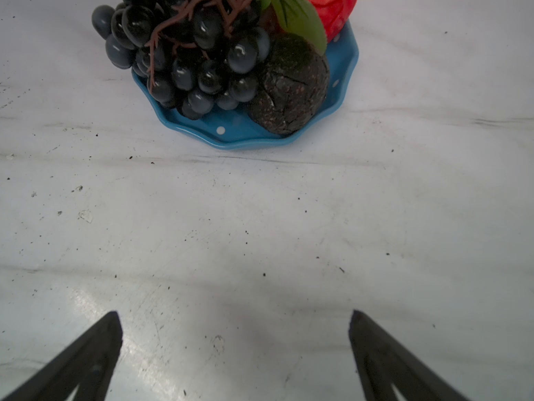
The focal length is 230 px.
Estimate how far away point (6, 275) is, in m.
0.176
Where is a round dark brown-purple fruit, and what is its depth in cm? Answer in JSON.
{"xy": [294, 76], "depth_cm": 14.3}
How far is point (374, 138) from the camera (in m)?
0.199
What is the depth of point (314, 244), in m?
0.176
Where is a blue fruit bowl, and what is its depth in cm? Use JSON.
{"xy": [227, 129], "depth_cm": 19.4}
